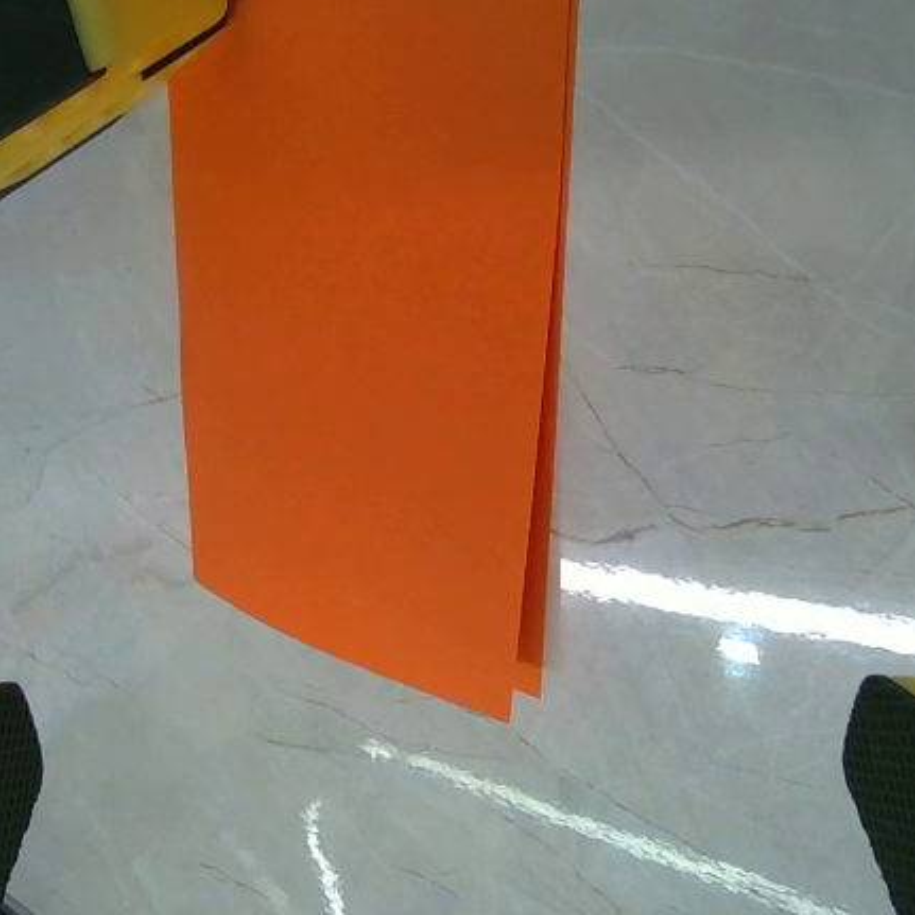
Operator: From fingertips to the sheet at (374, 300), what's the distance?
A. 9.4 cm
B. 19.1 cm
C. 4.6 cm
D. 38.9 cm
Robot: A. 9.4 cm
